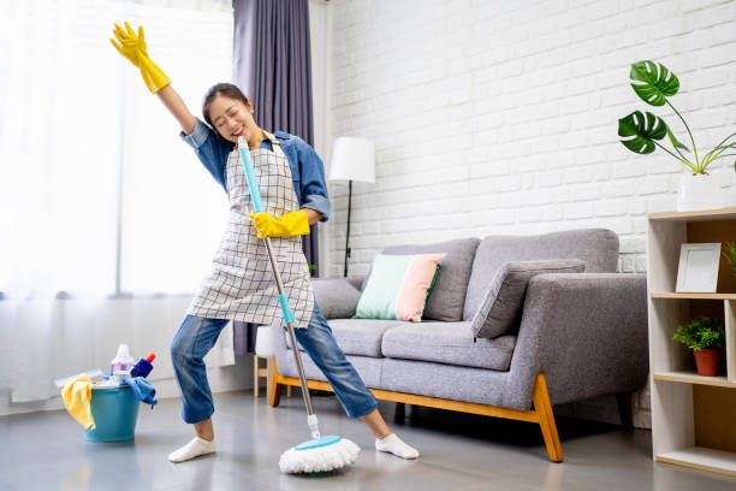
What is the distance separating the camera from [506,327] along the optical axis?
2.44 metres

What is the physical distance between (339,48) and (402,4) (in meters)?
0.63

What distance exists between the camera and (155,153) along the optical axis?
3.78 m

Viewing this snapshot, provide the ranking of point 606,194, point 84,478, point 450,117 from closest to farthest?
point 84,478, point 606,194, point 450,117

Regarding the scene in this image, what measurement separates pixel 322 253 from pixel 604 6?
2331 millimetres

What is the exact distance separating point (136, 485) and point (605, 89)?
2531mm

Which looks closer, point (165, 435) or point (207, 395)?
point (207, 395)

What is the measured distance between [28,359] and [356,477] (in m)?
1.98

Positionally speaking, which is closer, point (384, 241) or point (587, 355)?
point (587, 355)

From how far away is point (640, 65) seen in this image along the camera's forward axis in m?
2.43

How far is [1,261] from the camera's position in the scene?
321 cm

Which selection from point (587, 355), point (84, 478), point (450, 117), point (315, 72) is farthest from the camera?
point (315, 72)

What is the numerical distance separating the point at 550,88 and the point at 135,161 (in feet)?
7.35

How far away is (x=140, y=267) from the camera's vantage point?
12.1 feet

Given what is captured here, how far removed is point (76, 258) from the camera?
345cm

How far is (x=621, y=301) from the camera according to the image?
8.54 feet

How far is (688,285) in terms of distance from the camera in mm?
2352

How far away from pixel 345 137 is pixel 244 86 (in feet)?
2.26

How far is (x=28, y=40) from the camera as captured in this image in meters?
3.33

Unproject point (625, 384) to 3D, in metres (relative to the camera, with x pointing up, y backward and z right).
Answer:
(-0.57, -2.75, 1.05)

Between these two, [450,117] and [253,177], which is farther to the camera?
[450,117]

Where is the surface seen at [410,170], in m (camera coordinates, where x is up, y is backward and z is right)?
(0.45, -4.01, 0.25)

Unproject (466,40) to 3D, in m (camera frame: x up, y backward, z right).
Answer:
(1.14, -3.73, 0.54)
